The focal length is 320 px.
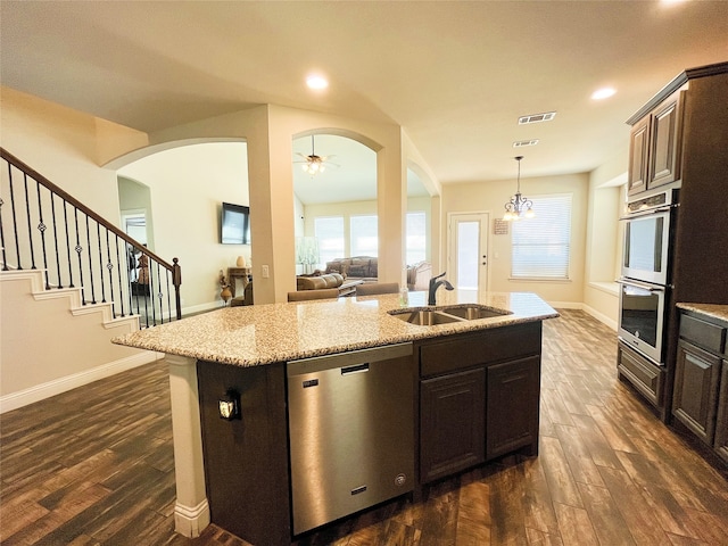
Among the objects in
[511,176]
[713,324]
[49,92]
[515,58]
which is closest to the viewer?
[713,324]

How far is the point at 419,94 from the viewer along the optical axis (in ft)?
9.23

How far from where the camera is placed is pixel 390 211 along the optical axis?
11.8 ft

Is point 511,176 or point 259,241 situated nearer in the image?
point 259,241

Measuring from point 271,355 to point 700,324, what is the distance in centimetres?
260

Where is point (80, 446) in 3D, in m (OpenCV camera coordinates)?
(-1.89, 1.16, 2.12)

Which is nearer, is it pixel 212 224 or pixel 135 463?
pixel 135 463

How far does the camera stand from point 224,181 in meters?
7.03

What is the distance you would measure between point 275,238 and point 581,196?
609cm

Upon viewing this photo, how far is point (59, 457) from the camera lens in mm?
2008

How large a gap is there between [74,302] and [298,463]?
3.04 m

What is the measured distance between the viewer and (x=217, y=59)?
225 centimetres

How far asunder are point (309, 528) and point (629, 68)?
3659mm

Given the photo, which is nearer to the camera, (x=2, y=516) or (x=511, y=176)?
(x=2, y=516)

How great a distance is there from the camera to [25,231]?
351cm

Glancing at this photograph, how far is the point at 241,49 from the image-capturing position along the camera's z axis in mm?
2127

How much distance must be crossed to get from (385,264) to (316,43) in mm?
2196

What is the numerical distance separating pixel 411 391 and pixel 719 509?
161 cm

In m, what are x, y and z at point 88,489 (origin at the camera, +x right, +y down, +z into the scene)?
(-1.51, 1.19, 1.75)

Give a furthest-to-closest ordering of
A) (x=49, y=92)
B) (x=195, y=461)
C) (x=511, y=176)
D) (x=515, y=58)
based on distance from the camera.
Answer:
(x=511, y=176) > (x=49, y=92) > (x=515, y=58) > (x=195, y=461)

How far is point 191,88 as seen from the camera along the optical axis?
2.65 m

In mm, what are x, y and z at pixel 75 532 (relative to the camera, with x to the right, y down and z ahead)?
(-1339, 1207, 1477)

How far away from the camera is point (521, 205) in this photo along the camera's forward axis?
20.5 feet
